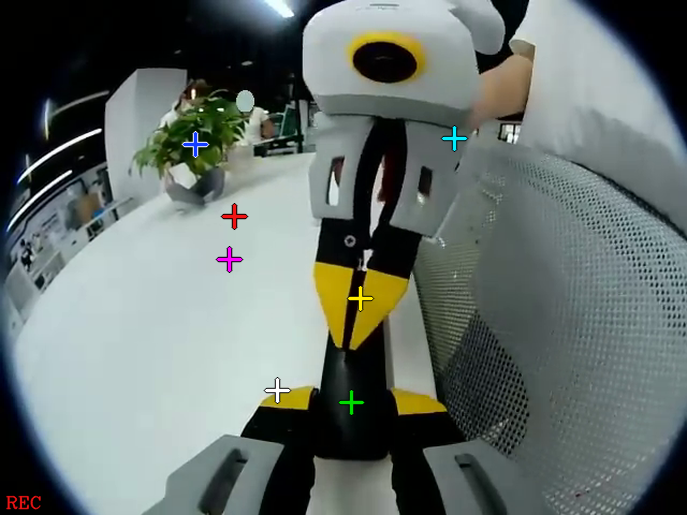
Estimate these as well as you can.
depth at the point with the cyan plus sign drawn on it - 87 mm
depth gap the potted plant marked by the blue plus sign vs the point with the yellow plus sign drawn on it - 297 mm
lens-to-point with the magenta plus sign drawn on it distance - 250 mm
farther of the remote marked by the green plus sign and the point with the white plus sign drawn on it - the point with the white plus sign drawn on it
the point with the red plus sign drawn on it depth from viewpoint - 372 mm
